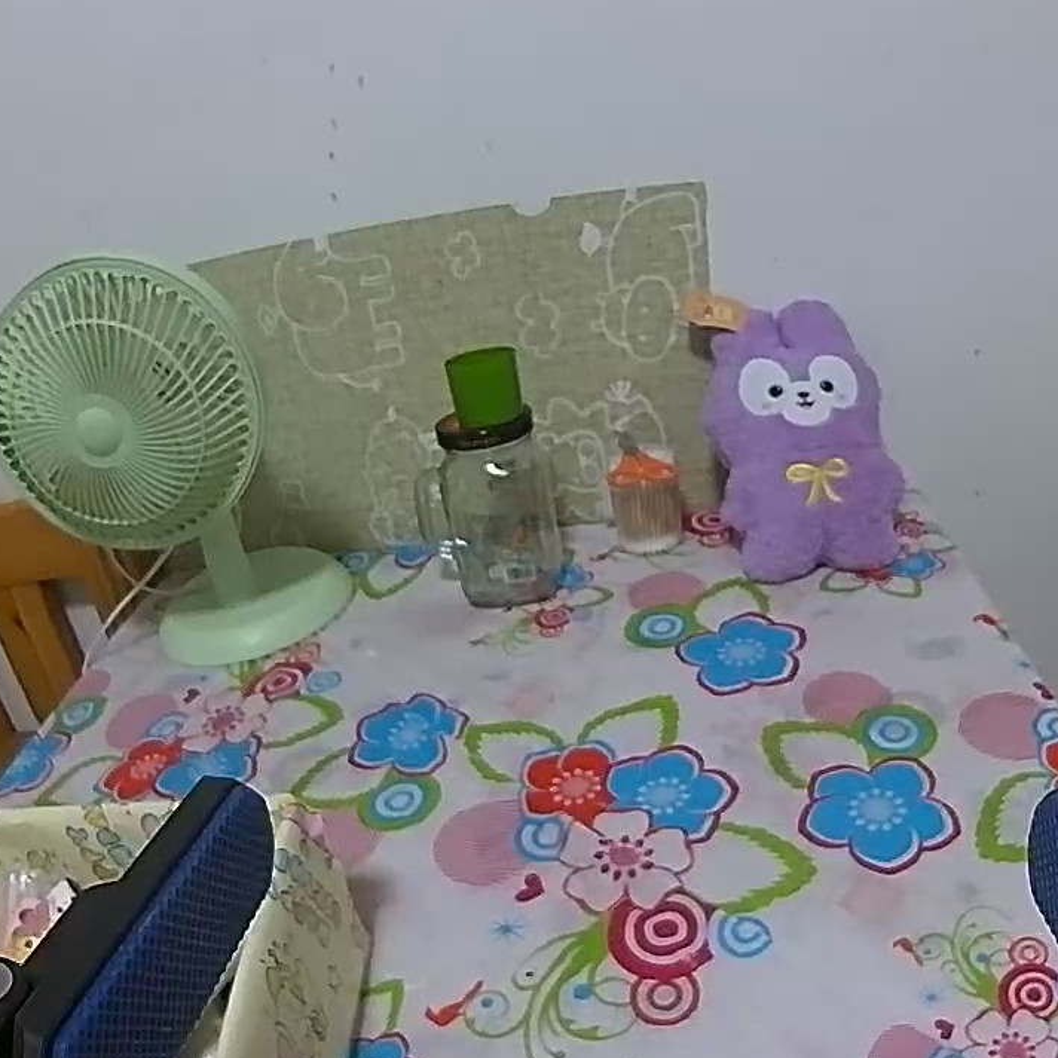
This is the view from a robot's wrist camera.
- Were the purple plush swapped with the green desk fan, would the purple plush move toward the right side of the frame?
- No
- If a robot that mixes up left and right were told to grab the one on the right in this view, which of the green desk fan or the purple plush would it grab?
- The green desk fan
